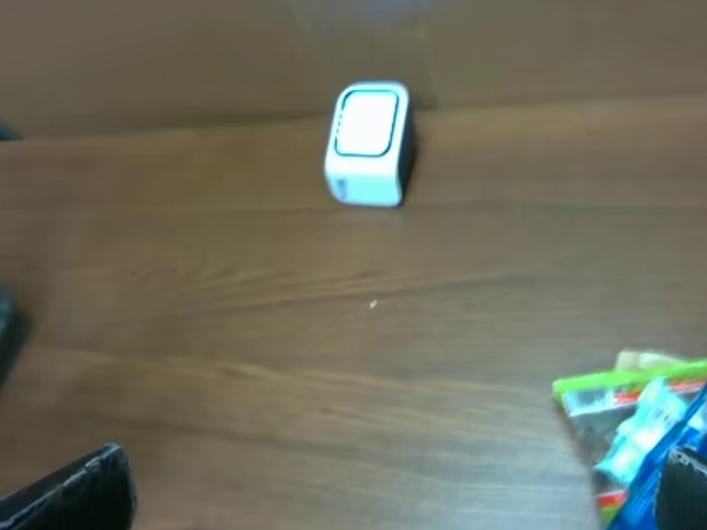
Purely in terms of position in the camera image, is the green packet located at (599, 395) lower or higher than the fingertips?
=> Higher
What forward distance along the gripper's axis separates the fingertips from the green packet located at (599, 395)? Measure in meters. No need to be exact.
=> Approximately 0.29m
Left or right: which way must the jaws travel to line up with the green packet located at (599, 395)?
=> Right
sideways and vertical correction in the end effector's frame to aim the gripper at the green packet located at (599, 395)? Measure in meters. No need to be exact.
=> 0.17m right, 0.20m down
